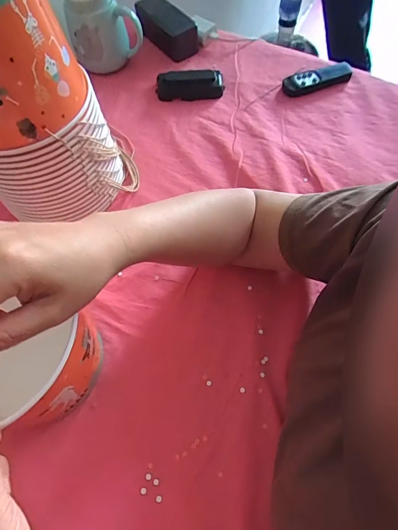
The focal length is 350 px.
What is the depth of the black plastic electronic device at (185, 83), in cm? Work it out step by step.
Edges: (156, 88), (224, 85)
Real size parallel to the image plane ≈ 11.1 cm
Size in pixels = √((224 - 156)² + (88 - 85)²) = 68 px
Depth = focal length × real size / size in pixels = 350 × 11.1 / 68 = 57.1 cm
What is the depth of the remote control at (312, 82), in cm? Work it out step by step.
Edges: (281, 88), (351, 69)
Real size parallel to the image plane ≈ 11.9 cm
Size in pixels = √((351 - 281)² + (88 - 69)²) = 73 px
Depth = focal length × real size / size in pixels = 350 × 11.9 / 73 = 57.1 cm
